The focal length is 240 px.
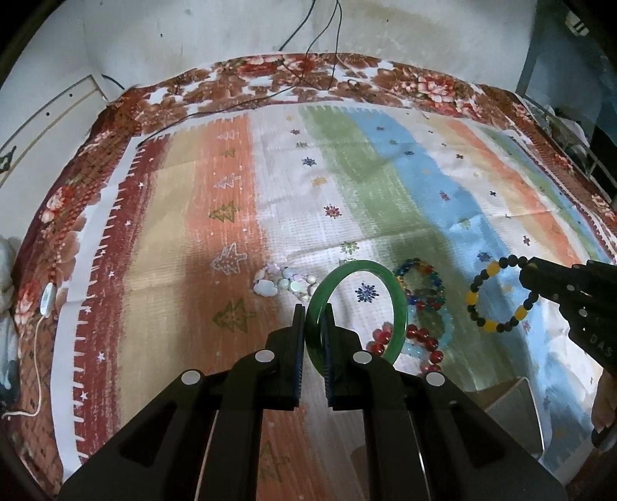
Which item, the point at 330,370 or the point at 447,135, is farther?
the point at 447,135

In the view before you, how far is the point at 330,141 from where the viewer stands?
0.396 metres

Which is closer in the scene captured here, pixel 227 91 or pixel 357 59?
pixel 227 91

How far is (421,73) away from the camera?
64.4 cm

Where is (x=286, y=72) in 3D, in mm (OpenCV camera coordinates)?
(-86, -617, 625)

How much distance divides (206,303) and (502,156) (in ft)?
2.551

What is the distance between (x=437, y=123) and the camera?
0.519 metres

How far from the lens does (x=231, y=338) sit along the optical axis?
7.72 inches

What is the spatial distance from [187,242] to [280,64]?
772 mm

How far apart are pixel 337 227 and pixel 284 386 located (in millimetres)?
226

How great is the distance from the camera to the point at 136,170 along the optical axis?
13.55 inches

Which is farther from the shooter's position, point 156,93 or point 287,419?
point 156,93

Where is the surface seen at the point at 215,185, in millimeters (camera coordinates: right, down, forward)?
(-139, -99, 313)

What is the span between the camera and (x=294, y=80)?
1.942 feet

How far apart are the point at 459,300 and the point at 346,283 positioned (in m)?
0.134

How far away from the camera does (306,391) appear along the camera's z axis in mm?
171

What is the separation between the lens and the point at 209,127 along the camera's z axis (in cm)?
42.4

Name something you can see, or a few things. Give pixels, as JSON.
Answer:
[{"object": "green bangle", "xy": [399, 305]}, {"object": "white cord", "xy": [35, 339]}]
